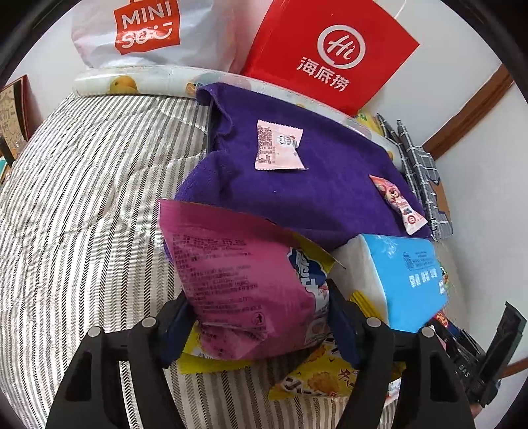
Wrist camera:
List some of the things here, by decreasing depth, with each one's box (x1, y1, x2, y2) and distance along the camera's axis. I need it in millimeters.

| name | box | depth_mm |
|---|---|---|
| yellow snack bag | [354, 110, 383, 136] | 353 |
| small pink snack packet | [369, 175, 427, 235] | 232 |
| purple towel | [175, 83, 424, 251] | 217 |
| small pink snack packet | [255, 120, 305, 170] | 197 |
| blue tissue pack | [329, 234, 447, 332] | 118 |
| yellow snack bag | [178, 232, 335, 374] | 99 |

